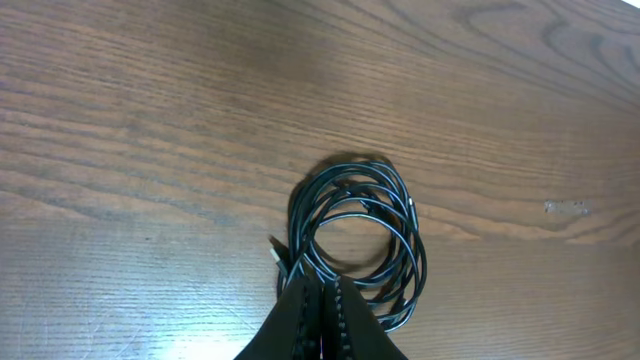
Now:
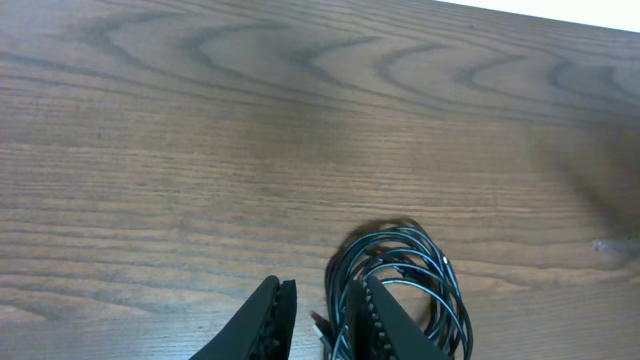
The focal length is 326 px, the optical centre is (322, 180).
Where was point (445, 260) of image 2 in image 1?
[410, 202]
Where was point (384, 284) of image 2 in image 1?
[348, 216]
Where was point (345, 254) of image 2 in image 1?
[312, 182]
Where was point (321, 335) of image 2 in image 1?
[278, 260]
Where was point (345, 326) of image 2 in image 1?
[304, 254]
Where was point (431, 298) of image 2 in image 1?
[392, 236]
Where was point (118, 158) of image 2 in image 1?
[53, 31]
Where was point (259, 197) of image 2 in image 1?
[226, 107]
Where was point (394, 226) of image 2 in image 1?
[366, 160]
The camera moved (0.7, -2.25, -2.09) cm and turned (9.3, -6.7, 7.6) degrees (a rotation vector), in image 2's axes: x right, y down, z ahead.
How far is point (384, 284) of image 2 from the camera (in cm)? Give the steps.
Match in image 1: (348, 216)
Lens distortion: small
With the camera's turn undone = (348, 216) rotated by (-9.3, 6.7, -7.6) degrees = (397, 265)
Disparity in y = 265 - 284 = -19 px
Pixels from centre = 265 - 180 = 85 px
Depth = (focal length * move down - pixels from centre * move ahead) / disparity = (326 * (-2.25) - 85 * (-2.09)) / (-19) = (-733.5 - (-177.65)) / (-19) = -555.85 / (-19) = 29.3 cm
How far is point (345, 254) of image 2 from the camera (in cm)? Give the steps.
Match in image 1: (312, 182)
Lens distortion: small
With the camera's turn undone = (312, 182) rotated by (-9.3, 6.7, -7.6) degrees = (354, 234)
Disparity in y = 234 - 254 = -20 px
Pixels from centre = 234 - 180 = 54 px
Depth = (focal length * move down - pixels from centre * move ahead) / disparity = (326 * (-2.25) - 54 * (-2.09)) / (-20) = (-733.5 - (-112.86)) / (-20) = -620.64 / (-20) = 31.0 cm
